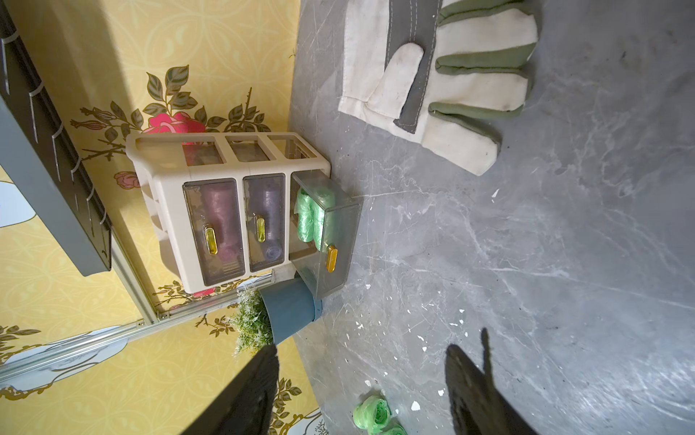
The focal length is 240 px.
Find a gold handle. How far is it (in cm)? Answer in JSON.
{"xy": [208, 230], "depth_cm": 35.7}
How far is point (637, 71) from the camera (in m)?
0.144
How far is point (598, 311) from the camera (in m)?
0.178
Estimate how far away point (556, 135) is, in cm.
18.0
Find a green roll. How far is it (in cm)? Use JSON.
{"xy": [370, 414], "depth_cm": 43.1}
